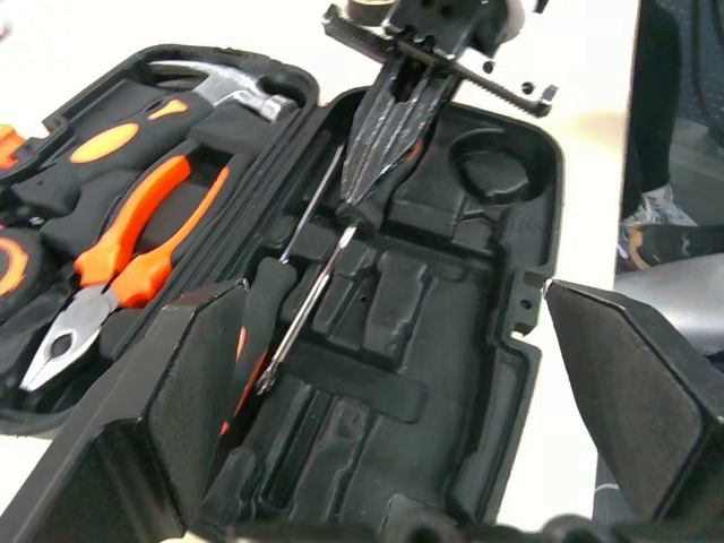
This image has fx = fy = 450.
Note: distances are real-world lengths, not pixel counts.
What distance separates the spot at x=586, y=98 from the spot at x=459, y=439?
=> I get 26.5 cm.
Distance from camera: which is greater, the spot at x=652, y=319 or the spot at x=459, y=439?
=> That would be the spot at x=459, y=439.
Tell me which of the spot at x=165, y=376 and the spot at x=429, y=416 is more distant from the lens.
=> The spot at x=429, y=416 is further away.
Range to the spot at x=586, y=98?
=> Maybe 31.7 cm.
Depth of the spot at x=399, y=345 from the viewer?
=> It's 19.0 cm away.
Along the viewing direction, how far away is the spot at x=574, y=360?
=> It's about 9.1 cm away.
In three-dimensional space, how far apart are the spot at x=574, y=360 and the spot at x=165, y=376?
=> It comes to 7.6 cm.
